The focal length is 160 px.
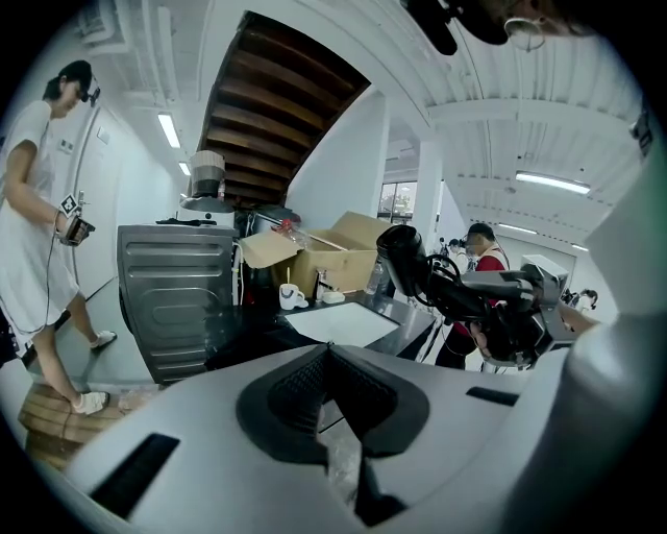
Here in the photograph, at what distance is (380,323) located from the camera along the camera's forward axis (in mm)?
671

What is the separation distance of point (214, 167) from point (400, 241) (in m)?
1.818

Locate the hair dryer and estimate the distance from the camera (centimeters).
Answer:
(409, 262), 22.4 centimeters

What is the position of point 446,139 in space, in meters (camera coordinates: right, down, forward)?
(1.637, -1.825, 1.596)

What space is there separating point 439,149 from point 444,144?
0.412 m

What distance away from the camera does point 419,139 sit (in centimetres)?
159.0

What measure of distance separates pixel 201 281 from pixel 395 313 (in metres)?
0.944

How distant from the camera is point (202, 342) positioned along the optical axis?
0.608m

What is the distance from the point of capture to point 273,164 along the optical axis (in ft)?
6.182

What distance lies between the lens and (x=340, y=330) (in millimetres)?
580

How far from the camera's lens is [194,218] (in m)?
1.031

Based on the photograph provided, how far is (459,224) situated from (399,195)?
2.376m

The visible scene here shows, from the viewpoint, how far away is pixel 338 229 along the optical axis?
1.364m

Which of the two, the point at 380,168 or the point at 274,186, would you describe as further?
the point at 274,186

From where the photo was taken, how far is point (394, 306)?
87.8 cm

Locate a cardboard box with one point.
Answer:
[339, 241]

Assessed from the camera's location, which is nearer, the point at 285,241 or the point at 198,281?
the point at 198,281

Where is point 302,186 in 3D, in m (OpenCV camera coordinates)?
(-0.435, -1.170, 2.138)
